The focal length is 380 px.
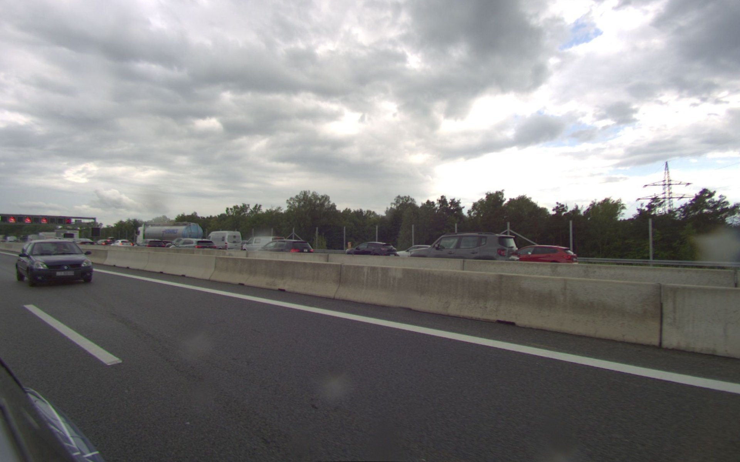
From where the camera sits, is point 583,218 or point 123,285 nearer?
point 123,285

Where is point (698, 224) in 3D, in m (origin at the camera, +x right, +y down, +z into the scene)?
(44.86, -0.69, 51.56)

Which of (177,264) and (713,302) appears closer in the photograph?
(713,302)

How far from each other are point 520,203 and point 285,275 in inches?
2844

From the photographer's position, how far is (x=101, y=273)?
16363mm

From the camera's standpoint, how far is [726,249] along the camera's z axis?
171ft

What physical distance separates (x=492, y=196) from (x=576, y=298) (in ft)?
240

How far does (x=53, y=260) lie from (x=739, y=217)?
229ft

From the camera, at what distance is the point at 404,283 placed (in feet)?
25.4

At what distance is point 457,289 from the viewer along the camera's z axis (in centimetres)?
704

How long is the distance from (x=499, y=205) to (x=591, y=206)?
14.2 m

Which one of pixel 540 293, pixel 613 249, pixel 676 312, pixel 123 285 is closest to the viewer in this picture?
pixel 676 312

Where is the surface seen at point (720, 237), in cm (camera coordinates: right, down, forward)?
(4670, 99, 5037)

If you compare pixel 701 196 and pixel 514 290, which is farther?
pixel 701 196

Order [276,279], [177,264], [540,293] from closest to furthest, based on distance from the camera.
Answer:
[540,293] < [276,279] < [177,264]

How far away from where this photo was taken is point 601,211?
2408 inches

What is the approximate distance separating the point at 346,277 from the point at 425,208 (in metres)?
68.4

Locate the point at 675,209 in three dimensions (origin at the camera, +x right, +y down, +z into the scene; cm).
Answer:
(4448, -284, 5489)

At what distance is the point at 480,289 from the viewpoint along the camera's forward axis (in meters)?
6.68

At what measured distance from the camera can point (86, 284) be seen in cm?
1237

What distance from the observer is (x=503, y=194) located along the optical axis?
75463 millimetres

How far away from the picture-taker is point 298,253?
2006cm

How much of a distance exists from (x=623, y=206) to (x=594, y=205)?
4.06 meters
